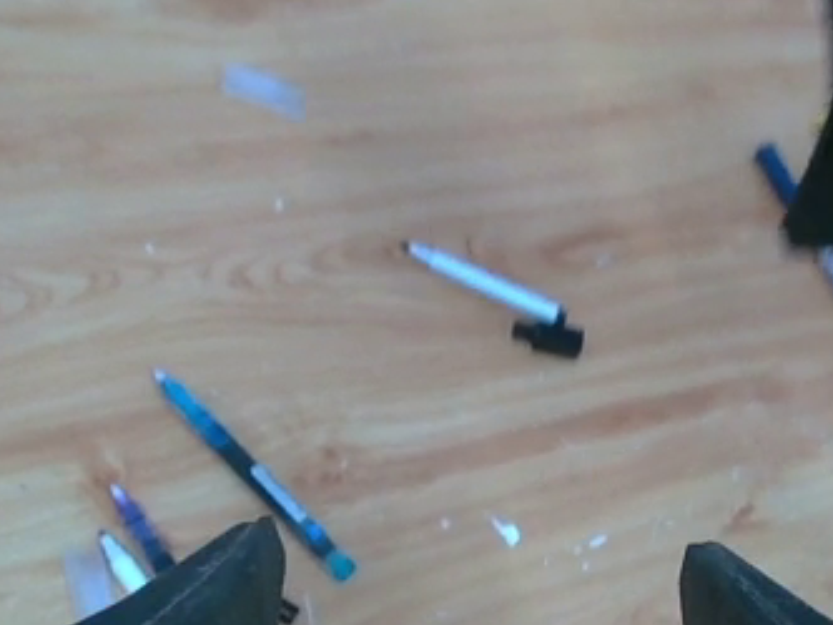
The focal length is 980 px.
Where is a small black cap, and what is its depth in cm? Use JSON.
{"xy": [553, 337], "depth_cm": 46.7}
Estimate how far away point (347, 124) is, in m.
0.50
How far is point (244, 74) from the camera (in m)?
0.49
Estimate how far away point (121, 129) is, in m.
0.47
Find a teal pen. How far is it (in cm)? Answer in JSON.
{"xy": [179, 397], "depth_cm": 41.4}
